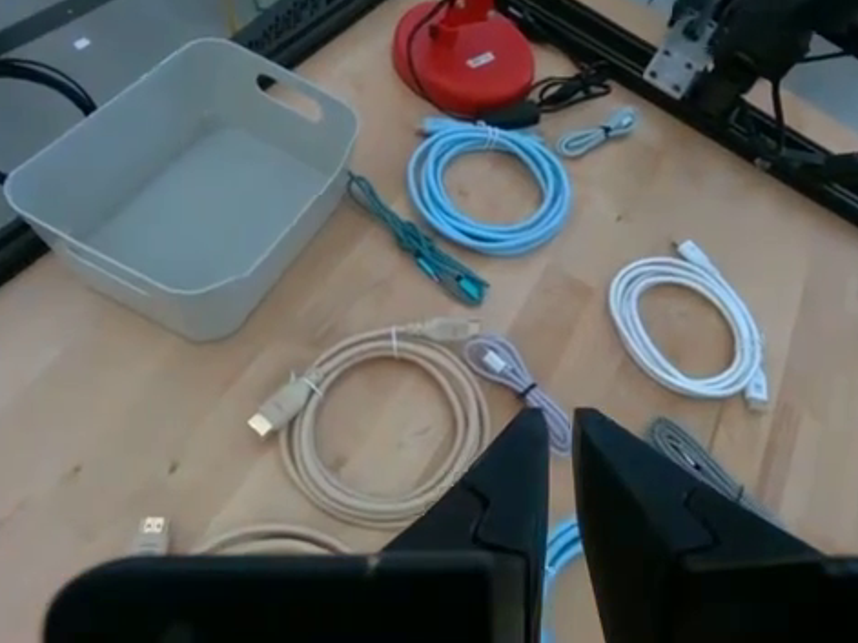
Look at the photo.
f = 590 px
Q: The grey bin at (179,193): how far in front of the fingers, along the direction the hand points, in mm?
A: 363 millimeters forward.
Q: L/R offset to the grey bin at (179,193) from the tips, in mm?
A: That's 261 millimeters to the left.
